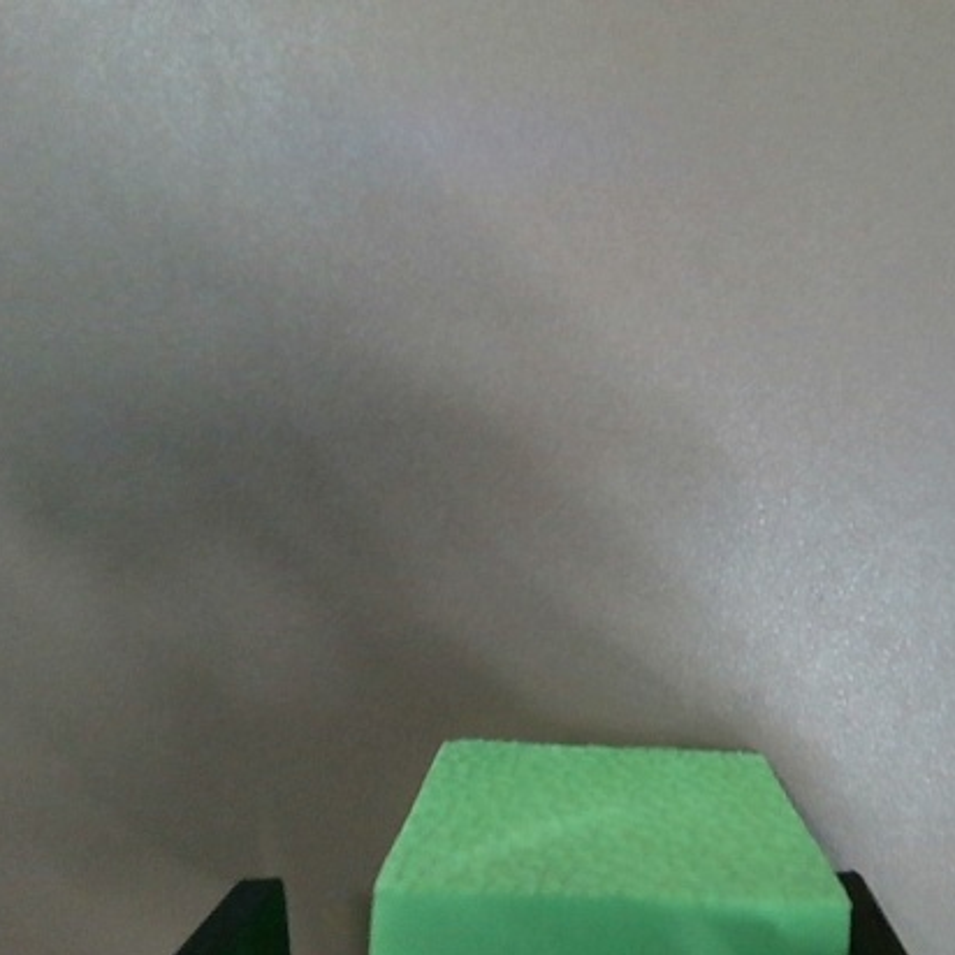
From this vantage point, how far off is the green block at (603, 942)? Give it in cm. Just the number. 10.8
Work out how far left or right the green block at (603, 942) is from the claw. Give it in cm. right by 0.9
